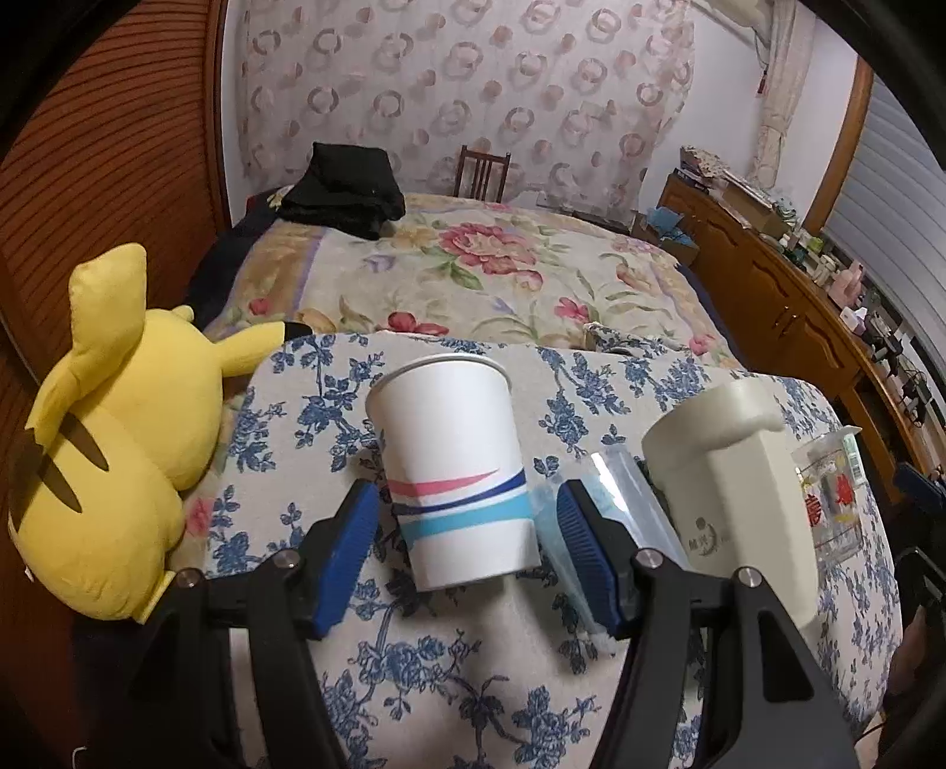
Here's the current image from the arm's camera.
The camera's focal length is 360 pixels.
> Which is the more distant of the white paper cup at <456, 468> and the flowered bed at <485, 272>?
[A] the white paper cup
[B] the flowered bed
B
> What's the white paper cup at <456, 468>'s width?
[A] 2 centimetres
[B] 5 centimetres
B
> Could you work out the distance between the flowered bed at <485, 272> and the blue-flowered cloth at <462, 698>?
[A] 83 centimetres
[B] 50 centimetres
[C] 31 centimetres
A
